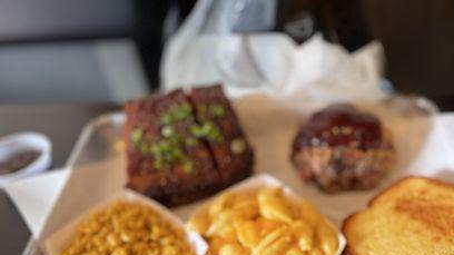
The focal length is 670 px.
<question>Quick check: width of the barbecue meat portion at <185, 145>? Round it.</question>
<answer>9 cm</answer>
<question>What is the distance between the camera and the toasted bread? Round it.</question>
<answer>42 cm</answer>
<question>Estimate depth: the barbecue meat portion at <185, 145>. Round it.</question>
<answer>49 cm</answer>
